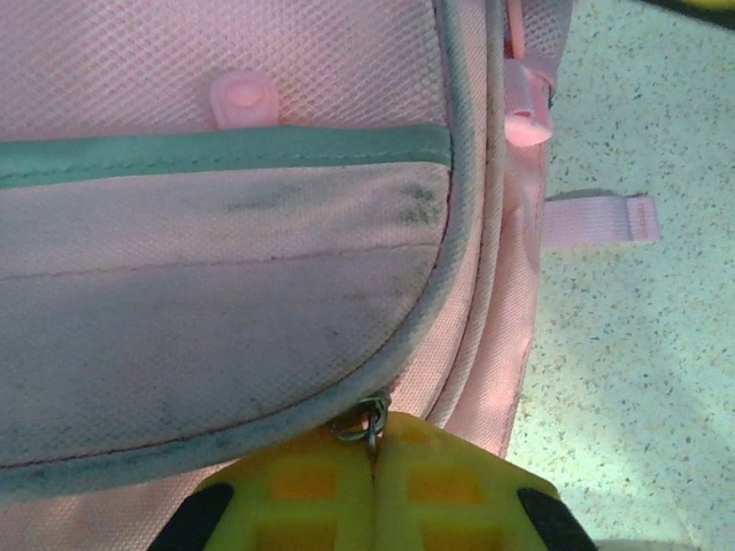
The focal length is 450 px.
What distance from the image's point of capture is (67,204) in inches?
3.39

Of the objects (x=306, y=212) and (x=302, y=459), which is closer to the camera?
(x=302, y=459)

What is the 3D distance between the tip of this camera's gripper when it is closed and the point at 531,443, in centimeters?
16.3

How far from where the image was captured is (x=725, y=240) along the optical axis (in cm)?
27.4

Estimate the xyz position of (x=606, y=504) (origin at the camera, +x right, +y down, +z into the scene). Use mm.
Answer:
(125, 120, 231)

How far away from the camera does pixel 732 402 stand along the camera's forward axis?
0.260m

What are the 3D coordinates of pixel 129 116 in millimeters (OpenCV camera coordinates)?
(-50, -33, 93)

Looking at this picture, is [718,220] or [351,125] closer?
[351,125]

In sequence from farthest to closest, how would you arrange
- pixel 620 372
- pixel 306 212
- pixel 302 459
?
pixel 620 372 > pixel 306 212 > pixel 302 459

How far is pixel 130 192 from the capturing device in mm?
89

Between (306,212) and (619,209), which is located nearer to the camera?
(306,212)

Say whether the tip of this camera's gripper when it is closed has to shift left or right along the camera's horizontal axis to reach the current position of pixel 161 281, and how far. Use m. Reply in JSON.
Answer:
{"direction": "left", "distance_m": 0.041}

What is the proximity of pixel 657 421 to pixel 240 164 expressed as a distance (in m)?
0.263

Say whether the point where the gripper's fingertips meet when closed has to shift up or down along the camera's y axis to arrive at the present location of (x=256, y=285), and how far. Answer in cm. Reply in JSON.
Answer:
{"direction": "up", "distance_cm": 3.2}

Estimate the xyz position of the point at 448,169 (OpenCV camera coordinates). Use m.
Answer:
(0.018, -0.024, 0.100)

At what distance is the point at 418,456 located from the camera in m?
0.072

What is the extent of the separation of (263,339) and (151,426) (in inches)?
0.95

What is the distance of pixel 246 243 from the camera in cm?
9.0

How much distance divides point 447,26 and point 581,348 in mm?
192

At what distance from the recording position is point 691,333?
0.259 meters

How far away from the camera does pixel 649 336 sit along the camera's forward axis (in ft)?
0.823

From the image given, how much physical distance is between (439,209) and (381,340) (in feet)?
0.103

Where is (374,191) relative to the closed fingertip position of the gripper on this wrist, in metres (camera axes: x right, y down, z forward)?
(0.000, -0.052, 0.003)

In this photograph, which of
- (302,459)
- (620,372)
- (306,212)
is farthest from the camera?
(620,372)

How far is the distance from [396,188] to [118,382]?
2.58 inches

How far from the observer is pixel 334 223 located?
0.093 meters

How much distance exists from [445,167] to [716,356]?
25.8 cm
